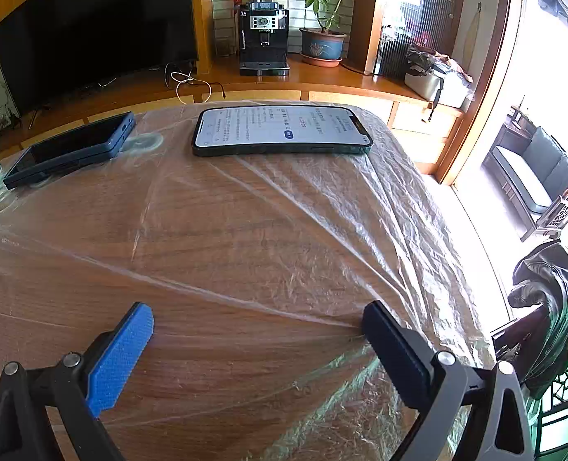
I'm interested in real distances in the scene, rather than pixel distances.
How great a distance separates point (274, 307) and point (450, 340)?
3.78 inches

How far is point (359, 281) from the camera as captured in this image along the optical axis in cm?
12.2

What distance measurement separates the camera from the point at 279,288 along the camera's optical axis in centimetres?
11.7

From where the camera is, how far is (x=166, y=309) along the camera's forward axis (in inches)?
4.16

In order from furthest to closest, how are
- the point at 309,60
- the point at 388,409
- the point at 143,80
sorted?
the point at 309,60, the point at 143,80, the point at 388,409

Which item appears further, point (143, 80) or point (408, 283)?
point (143, 80)

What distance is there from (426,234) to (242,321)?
0.400 ft

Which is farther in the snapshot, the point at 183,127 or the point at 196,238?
the point at 183,127

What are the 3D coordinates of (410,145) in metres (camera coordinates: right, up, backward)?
(0.716, 0.473, -1.237)

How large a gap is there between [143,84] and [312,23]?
3.173ft

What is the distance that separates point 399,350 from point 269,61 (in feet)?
3.916

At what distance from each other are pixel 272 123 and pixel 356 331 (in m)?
0.161

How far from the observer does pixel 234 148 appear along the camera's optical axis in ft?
0.559

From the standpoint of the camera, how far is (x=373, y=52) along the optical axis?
3.408ft

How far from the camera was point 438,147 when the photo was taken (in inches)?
49.29

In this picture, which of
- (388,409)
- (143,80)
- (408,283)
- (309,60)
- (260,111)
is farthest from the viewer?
(309,60)

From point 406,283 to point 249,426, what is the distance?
103mm

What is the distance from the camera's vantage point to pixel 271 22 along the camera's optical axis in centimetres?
79.3

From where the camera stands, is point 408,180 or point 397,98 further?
point 397,98

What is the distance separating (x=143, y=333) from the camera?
0.088 metres

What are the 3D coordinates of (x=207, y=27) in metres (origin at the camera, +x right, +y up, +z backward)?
(-0.324, 0.945, -0.849)

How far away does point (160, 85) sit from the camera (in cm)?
90.9

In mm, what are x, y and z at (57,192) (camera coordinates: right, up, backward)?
(-181, 32, -143)
